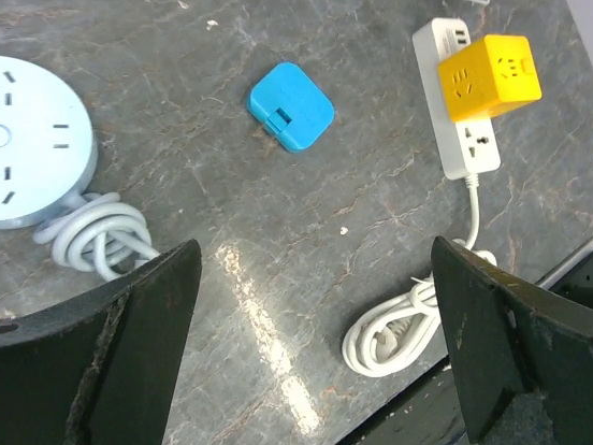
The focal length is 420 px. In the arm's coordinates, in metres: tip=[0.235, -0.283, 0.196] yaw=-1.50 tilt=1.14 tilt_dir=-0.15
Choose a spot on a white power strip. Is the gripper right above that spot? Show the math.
White power strip: at (468, 148)
Where the gripper would land: (210, 271)
Gap right in the picture ≈ 0.239 m
Gap up in the picture ≈ 0.121 m
Picture right, in the arm's axes = (cos(yaw), sin(yaw)) = (cos(-1.50), sin(-1.50)) = (0.071, -0.997)
Picture up, in the arm's axes = (-sin(yaw), cos(yaw)) = (0.997, 0.071)
Move = gap right · picture right + gap up · picture up = 0.239 · (0.071, -0.997) + 0.121 · (0.997, 0.071) = (0.138, -0.230) m
New position = tip + move = (0.235, -0.283) + (0.138, -0.230) = (0.373, -0.513) m
Distance to move = √(0.138² + (-0.230)²) = 0.268 m
Lined up (within 0.02 m)? 0.268 ≥ 0.02, so no
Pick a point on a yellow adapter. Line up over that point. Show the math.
Yellow adapter: at (490, 79)
Where the gripper would land: (210, 271)
Gap right in the picture ≈ 0.206 m
Gap up in the picture ≈ 0.159 m
Picture right, in the arm's axes = (cos(yaw), sin(yaw)) = (cos(-1.50), sin(-1.50)) = (0.071, -0.997)
Picture up, in the arm's axes = (-sin(yaw), cos(yaw)) = (0.997, 0.071)
Move = gap right · picture right + gap up · picture up = 0.206 · (0.071, -0.997) + 0.159 · (0.997, 0.071) = (0.173, -0.194) m
New position = tip + move = (0.235, -0.283) + (0.173, -0.194) = (0.408, -0.477) m
Distance to move = √(0.173² + (-0.194)²) = 0.260 m
Lined up already (within 0.02 m)? 0.260 ≥ 0.02, so no
